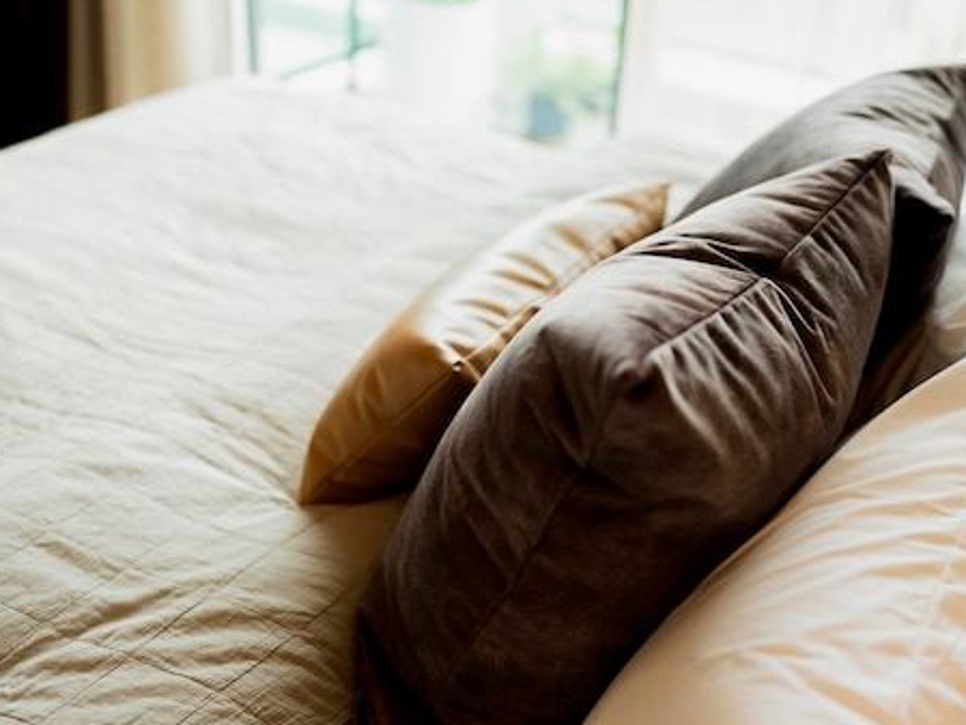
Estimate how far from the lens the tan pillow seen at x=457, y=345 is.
Roughly 4.9 ft.

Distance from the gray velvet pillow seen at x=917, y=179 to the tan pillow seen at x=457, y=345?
Roughly 1.3 ft.

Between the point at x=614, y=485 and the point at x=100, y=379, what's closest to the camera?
The point at x=614, y=485.

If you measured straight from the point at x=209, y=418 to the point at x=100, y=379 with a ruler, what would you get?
Roughly 0.4 ft.

